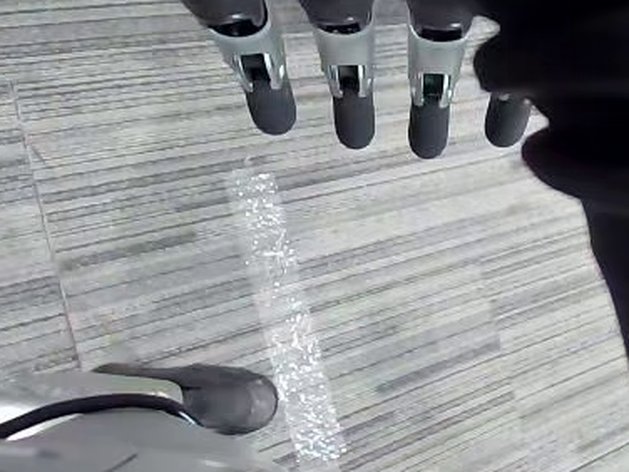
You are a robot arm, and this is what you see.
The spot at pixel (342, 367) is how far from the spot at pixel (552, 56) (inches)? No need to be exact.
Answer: My estimate is 23 in.
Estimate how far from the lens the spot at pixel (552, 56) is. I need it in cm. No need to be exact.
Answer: About 6 cm.
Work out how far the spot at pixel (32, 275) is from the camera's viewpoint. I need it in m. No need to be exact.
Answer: That's 0.63 m.
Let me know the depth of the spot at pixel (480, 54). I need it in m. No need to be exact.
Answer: Close to 0.07 m.
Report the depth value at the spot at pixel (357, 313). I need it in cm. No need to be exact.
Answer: I'd estimate 62 cm.
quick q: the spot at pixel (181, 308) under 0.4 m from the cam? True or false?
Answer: False
